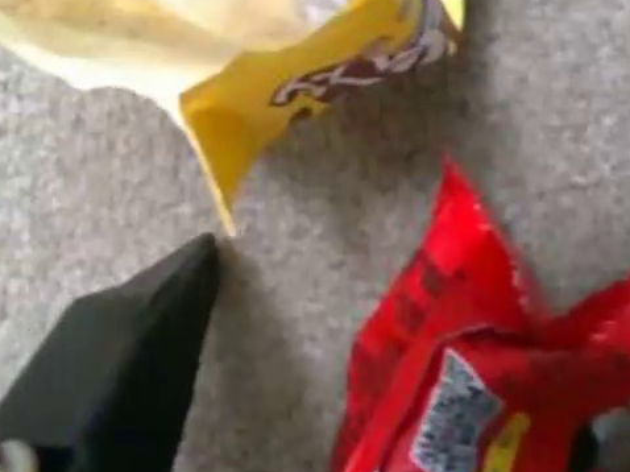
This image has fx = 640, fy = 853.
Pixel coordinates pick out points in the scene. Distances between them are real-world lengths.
Determine the distance from the spot at pixel [111, 321] to the spot at pixel [476, 249]. A rough figure will do.
Answer:
0.06 m
Compare the spot at pixel [629, 439] with the spot at pixel [505, 49]: which one is closer to the camera?
Answer:
The spot at pixel [629, 439]
Depth reading at the spot at pixel [154, 386]? A rough figure will do.
Answer:
0.10 m
The spot at pixel [450, 301] is how far from the camera? A rough figure will do.
Answer:
0.11 m
What's the distance from my viewpoint to the spot at pixel [476, 249]? A rough figure will do.
Answer:
0.11 m
How far is the spot at pixel [294, 361] located from the spot at pixel [505, 49]? A rough figure will do.
Answer:
0.07 m
